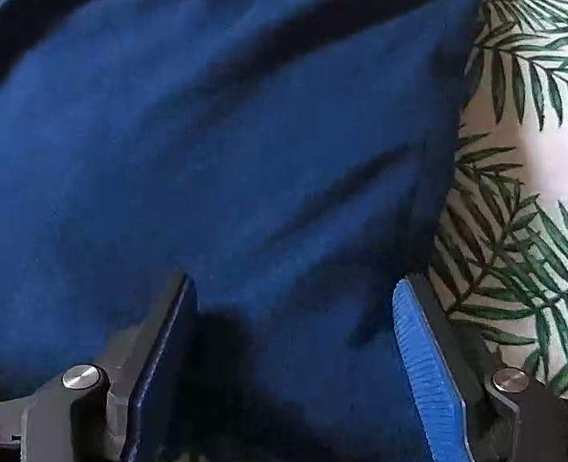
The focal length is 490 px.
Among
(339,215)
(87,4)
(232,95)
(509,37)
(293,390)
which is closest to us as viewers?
(293,390)

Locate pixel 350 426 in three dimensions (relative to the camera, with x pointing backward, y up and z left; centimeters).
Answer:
(-12.1, -5.2, -1.7)

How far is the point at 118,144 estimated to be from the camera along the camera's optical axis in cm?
16.2

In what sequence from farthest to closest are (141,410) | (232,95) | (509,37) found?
(509,37), (232,95), (141,410)

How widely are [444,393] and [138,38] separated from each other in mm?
185

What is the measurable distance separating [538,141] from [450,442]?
0.174m

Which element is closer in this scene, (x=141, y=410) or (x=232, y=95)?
(x=141, y=410)

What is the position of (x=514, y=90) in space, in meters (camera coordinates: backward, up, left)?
(-0.223, 0.068, -0.118)

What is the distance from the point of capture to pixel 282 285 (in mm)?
135

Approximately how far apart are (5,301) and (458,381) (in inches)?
4.90

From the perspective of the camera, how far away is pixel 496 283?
16.6 centimetres

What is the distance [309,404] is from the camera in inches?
4.83

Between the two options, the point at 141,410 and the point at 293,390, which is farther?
the point at 293,390

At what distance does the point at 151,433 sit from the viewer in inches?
3.07

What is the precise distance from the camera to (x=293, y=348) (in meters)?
0.129

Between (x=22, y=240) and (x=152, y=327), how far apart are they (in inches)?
2.88

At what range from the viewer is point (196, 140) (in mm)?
164

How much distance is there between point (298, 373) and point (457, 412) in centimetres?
5.6

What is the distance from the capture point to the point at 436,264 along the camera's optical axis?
171 millimetres

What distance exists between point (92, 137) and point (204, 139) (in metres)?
0.041

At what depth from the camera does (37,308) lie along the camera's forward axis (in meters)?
0.131

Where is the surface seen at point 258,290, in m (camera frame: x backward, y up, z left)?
(-0.135, -0.017, 0.007)

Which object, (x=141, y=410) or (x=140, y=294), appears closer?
(x=141, y=410)
